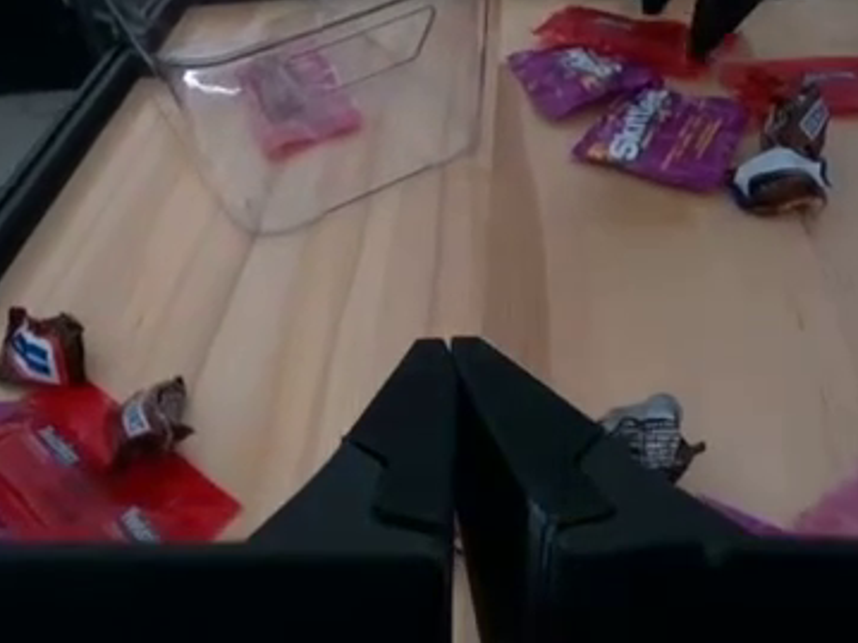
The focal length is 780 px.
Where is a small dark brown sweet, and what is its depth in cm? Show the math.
Location: (39, 362)
Endpoints: (3, 347), (82, 347)
Apparent size = 82 - 3 = 79 px
Actual size ≈ 3.5 cm
Depth = focal length × actual size / apparent size = 780 × 3.5 / 79 = 34.6 cm
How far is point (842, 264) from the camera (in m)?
0.321
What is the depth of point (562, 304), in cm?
32.9
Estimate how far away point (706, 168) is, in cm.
36.9
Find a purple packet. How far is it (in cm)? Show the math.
Location: (665, 135)
Endpoints: (606, 115), (735, 152)
Apparent size = √((735 - 606)² + (152 - 115)²) = 134 px
Actual size ≈ 6.7 cm
Depth = focal length × actual size / apparent size = 780 × 6.7 / 134 = 39.0 cm
